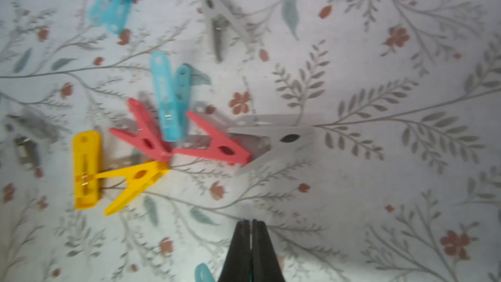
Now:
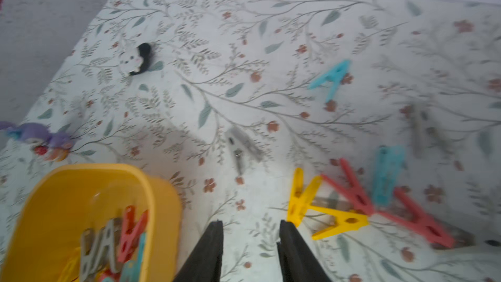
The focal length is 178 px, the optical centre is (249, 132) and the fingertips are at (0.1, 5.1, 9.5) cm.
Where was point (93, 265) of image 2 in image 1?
out of view
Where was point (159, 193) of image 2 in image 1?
out of view
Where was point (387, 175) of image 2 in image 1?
[165, 99]
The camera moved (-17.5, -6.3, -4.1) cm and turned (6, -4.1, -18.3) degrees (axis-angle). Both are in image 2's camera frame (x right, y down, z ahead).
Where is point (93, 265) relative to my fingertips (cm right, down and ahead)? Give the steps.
Match in image 1: out of view, so can't triangulate
Depth ~ 20.8 cm
Right of the camera ~ -18.4 cm
Down from the camera ~ 14.6 cm
Offset = (right, down, depth) - fingertips = (-18.4, 14.6, 20.8) - (0.1, 5.1, 9.5) = (-18.5, 9.5, 11.3) cm
Between the fingers? no
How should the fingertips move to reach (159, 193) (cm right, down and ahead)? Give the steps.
Match in image 1: out of view, so can't triangulate
Depth ~ 17.6 cm
Right of the camera ~ -8.9 cm
Down from the camera ~ 5.6 cm
Offset = (right, down, depth) - fingertips = (-8.9, 5.6, 17.6) - (0.1, 5.1, 9.5) = (-9.0, 0.5, 8.1) cm
Between the fingers? no
